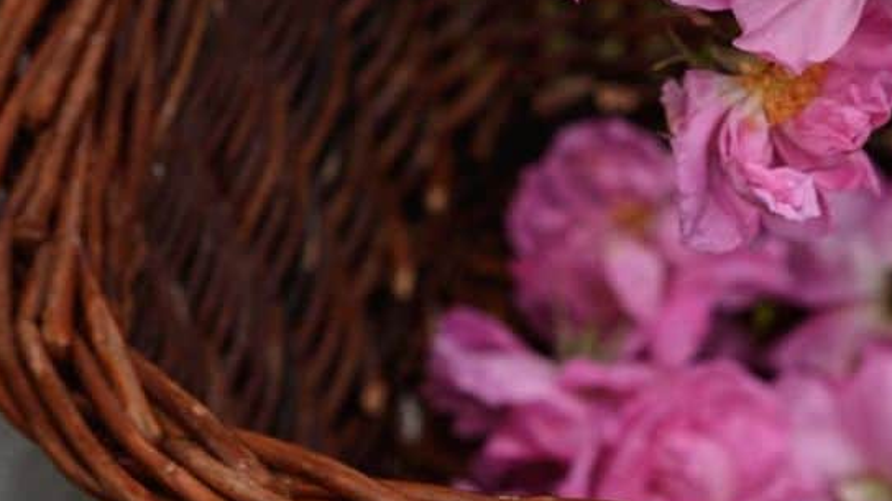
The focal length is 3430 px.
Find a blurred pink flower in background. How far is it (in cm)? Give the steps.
Position in the image: (621, 252)
Edges: (526, 171), (710, 326)
Apparent size = sqrt((710 - 526)^2 + (326 - 171)^2) = 241 px
Actual size: about 6.3 cm
Distance from the camera = focal length * actual size / apparent size = 3430 * 6.3 / 241 = 89.7 cm
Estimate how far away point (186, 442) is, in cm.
64.5
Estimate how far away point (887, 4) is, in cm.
64.8
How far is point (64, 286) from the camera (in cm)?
67.0
